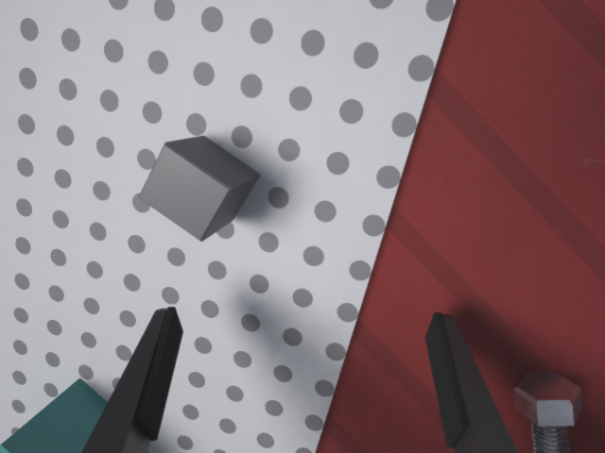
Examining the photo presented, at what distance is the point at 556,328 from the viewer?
0.133 meters

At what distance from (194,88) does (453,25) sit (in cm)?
7.6

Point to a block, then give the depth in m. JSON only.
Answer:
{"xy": [198, 185], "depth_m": 0.117}

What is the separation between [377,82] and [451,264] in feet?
0.191

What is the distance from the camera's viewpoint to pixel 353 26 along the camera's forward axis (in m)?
0.121

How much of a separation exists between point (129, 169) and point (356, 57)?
82 mm

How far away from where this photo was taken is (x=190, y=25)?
13.1cm

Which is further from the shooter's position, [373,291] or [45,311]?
[45,311]

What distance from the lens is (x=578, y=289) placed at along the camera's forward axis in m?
0.128

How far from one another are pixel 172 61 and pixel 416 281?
101 mm

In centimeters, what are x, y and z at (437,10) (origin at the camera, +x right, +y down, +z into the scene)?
(3.5, -5.6, 11.5)

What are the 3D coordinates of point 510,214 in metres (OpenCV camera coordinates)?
(0.060, -0.003, 0.127)

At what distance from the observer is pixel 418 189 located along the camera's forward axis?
0.429ft

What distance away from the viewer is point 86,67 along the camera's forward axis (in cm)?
14.2

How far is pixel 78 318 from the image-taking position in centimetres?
17.1

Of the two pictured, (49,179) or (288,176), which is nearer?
(288,176)

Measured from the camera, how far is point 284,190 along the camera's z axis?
138 mm
